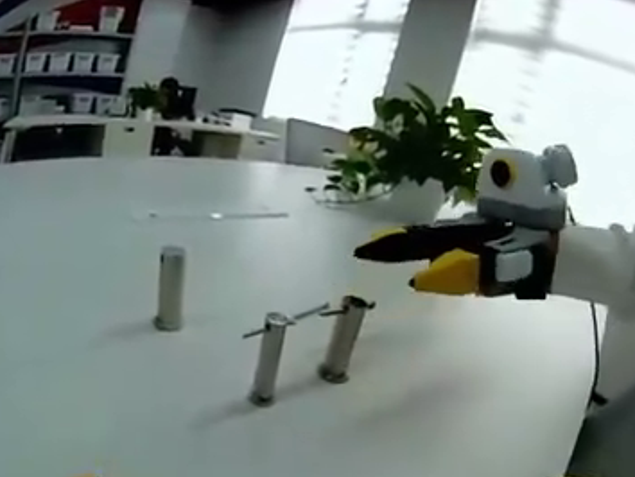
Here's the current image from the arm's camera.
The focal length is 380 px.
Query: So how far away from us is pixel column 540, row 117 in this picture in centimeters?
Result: 221 cm
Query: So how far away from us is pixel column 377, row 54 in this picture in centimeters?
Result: 330 cm
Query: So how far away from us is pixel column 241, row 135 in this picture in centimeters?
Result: 335 cm
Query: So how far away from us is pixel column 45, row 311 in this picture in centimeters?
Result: 26 cm
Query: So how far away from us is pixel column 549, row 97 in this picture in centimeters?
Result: 215 cm
